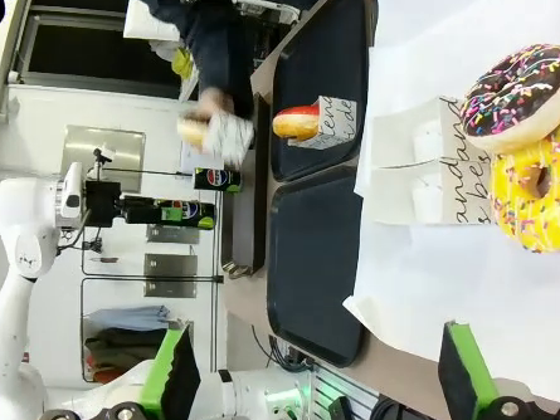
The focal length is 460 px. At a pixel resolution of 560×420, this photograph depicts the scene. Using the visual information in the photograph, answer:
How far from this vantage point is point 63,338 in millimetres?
3225

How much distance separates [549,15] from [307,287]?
511 mm

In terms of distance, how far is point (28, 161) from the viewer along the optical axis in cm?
330.2

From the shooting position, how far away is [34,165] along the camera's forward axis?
130.55 inches

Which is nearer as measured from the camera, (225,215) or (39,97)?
(225,215)

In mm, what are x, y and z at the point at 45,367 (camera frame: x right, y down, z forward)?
(-1895, 1267, 3192)

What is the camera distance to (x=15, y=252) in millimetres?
713

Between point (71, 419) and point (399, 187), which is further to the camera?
point (399, 187)

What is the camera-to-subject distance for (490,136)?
0.871 feet

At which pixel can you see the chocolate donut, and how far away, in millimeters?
[524, 92], 247 millimeters

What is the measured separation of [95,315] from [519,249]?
3403 mm

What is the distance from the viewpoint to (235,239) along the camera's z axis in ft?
3.40

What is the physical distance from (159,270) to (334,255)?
2.96 meters

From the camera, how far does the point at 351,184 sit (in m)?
0.58

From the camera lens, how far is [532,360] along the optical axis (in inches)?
11.45

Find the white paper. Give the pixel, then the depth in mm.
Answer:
(504, 307), 324 mm

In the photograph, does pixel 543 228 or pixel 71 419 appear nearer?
pixel 71 419

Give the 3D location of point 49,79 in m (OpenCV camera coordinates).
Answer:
(-1.933, -1.073, 3.371)

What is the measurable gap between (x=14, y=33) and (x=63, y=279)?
2.08 metres

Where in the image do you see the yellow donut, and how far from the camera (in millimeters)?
(550, 184), 261 millimeters
